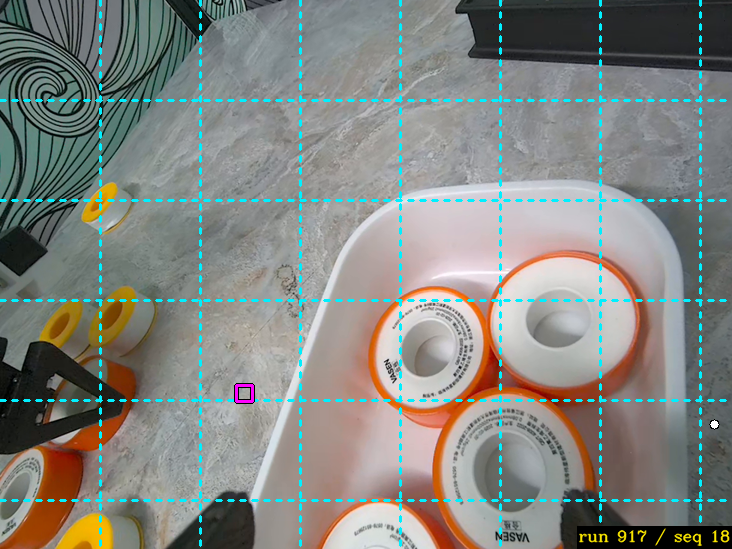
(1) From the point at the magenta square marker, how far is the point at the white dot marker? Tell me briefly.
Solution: Best guess: 28.2 centimetres.
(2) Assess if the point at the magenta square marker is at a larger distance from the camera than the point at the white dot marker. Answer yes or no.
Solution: yes
